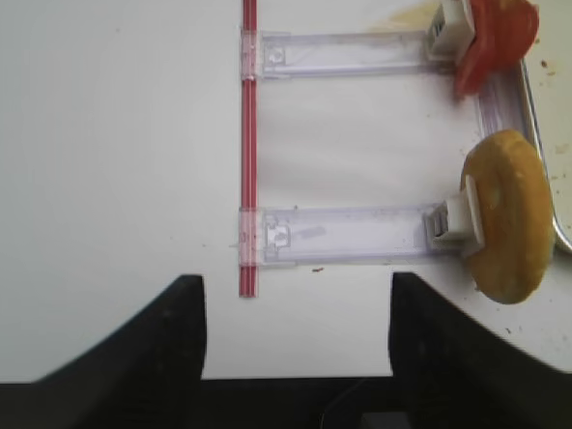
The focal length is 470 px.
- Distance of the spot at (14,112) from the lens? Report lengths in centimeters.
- 34.0 centimeters
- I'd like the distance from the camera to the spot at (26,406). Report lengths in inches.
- 2.5 inches
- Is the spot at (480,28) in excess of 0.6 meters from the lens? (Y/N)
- N
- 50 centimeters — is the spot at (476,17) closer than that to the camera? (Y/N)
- Y
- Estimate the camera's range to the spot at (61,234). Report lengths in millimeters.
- 315 millimeters
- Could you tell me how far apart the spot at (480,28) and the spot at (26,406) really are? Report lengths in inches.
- 12.0 inches
